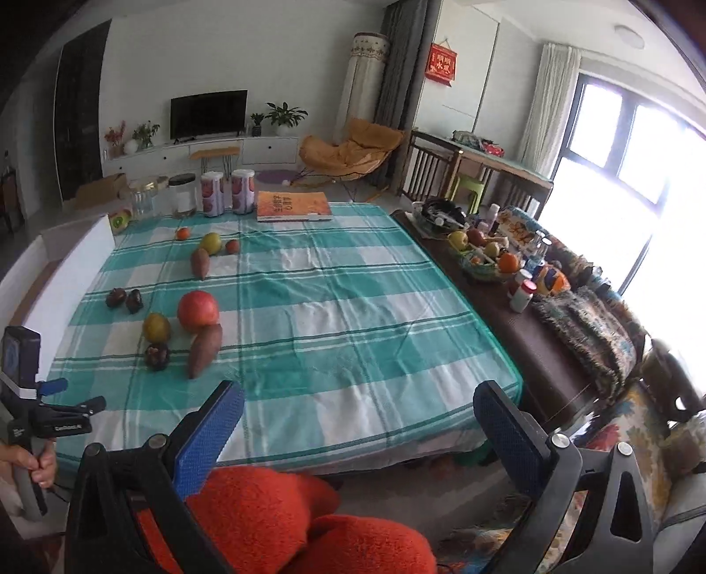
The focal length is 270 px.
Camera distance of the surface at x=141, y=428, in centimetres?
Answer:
23.9cm
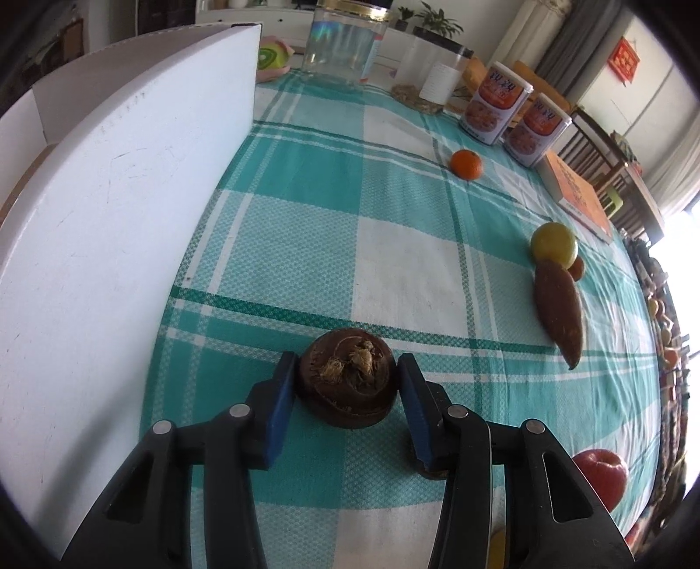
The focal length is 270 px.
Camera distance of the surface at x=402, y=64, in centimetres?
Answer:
26.0cm
